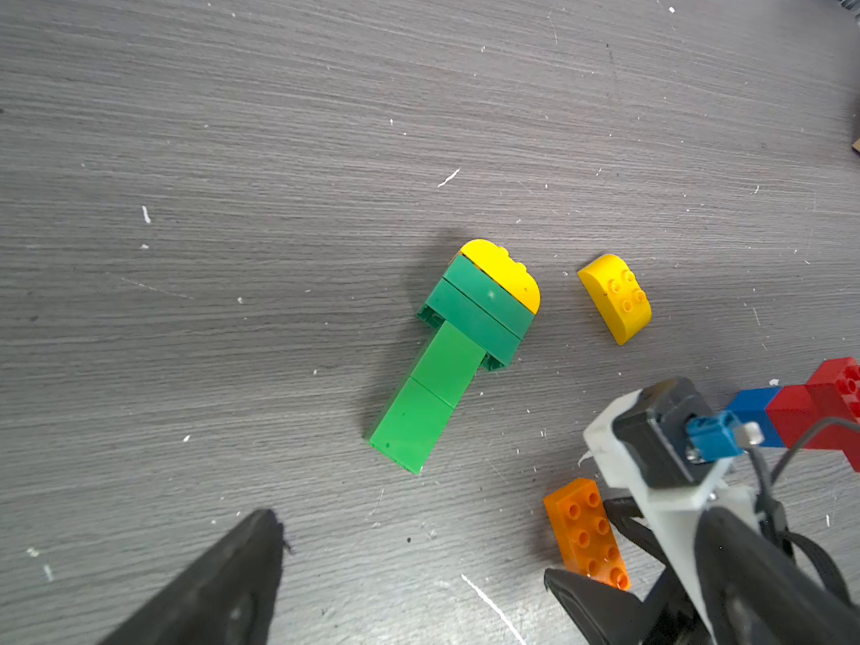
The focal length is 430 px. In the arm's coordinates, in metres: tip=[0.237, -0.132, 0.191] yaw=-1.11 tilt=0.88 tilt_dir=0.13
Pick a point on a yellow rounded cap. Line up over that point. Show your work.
Yellow rounded cap: at (503, 275)
Spot straight below the gripper: (369, 487)
Offset right in the picture ≈ 0.071 m
Offset up in the picture ≈ 0.120 m
Picture right, in the arm's axes = (cos(yaw), sin(yaw)) = (cos(-1.11), sin(-1.11)) = (0.445, -0.896)
Picture up, in the arm's axes = (-sin(yaw), cos(yaw)) = (0.896, 0.445)
Move = offset right * picture right + offset up * picture up = 0.071 * (0.445, -0.896) + 0.120 * (0.896, 0.445) = (0.139, -0.010) m
Target = tip + move = (0.237, -0.132) + (0.139, -0.010) = (0.376, -0.142) m
Length of the move = sqrt(0.139^2 + (-0.010)^2) = 0.139 m
Lined up to begin with (within 0.02 m)? 0.139 >= 0.02, so no
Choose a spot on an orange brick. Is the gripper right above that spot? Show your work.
Orange brick: at (584, 533)
Spot straight below the gripper: (369, 487)
Offset right in the picture ≈ 0.128 m
Offset up in the picture ≈ -0.026 m
Picture right, in the arm's axes = (cos(yaw), sin(yaw)) = (cos(-1.11), sin(-1.11)) = (0.445, -0.896)
Picture up, in the arm's axes = (-sin(yaw), cos(yaw)) = (0.896, 0.445)
Move = offset right * picture right + offset up * picture up = 0.128 * (0.445, -0.896) + (-0.026) * (0.896, 0.445) = (0.034, -0.126) m
Target = tip + move = (0.237, -0.132) + (0.034, -0.126) = (0.271, -0.258) m
Length of the move = sqrt(0.034^2 + (-0.126)^2) = 0.131 m
Lined up (within 0.02 m)? 0.131 >= 0.02, so no
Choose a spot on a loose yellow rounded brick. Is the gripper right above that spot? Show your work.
Loose yellow rounded brick: at (614, 298)
Spot straight below the gripper: (369, 487)
Offset right in the picture ≈ 0.166 m
Offset up in the picture ≈ 0.121 m
Picture right, in the arm's axes = (cos(yaw), sin(yaw)) = (cos(-1.11), sin(-1.11)) = (0.445, -0.896)
Picture up, in the arm's axes = (-sin(yaw), cos(yaw)) = (0.896, 0.445)
Move = offset right * picture right + offset up * picture up = 0.166 * (0.445, -0.896) + 0.121 * (0.896, 0.445) = (0.182, -0.095) m
Target = tip + move = (0.237, -0.132) + (0.182, -0.095) = (0.419, -0.227) m
Length of the move = sqrt(0.182^2 + (-0.095)^2) = 0.205 m
Lined up (within 0.02 m)? 0.205 >= 0.02, so no
